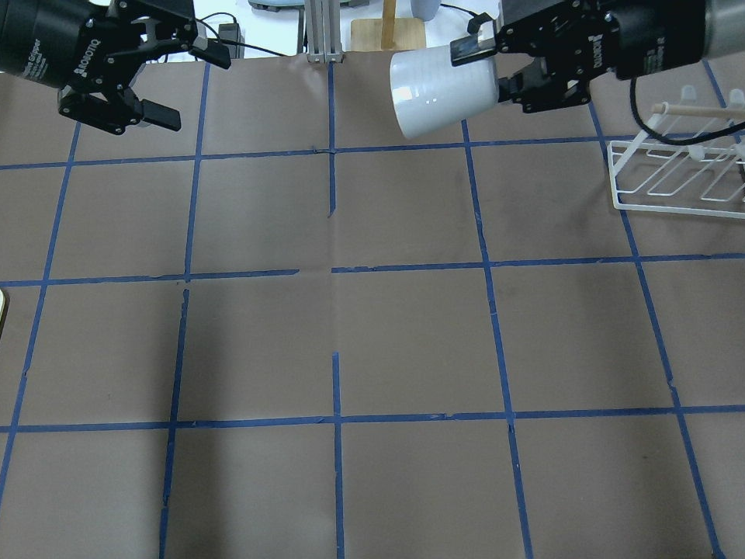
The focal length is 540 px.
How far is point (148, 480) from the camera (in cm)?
76.4
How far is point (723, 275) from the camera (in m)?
0.843
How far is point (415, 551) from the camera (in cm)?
71.1
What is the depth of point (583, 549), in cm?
70.3
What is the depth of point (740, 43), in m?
0.394
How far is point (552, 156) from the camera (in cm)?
95.0
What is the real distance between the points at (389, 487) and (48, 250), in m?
0.681
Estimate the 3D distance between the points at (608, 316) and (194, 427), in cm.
64.7
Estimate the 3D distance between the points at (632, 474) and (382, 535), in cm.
35.1
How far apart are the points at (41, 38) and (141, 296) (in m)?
0.555
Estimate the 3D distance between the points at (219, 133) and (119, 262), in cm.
30.1
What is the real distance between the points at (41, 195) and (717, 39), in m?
0.991
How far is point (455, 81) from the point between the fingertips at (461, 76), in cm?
3.3
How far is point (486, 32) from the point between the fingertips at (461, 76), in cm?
5.2
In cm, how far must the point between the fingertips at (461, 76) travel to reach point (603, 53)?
11.4
